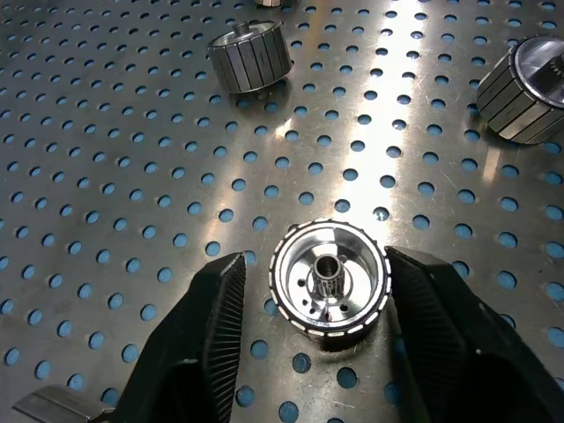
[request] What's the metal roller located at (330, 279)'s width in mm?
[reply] About 36mm.
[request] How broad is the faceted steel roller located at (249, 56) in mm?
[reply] Somewhere near 36mm.
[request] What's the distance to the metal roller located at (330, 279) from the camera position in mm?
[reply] I'd estimate 94mm.
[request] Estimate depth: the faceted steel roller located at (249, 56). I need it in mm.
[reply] Looks like 154mm.
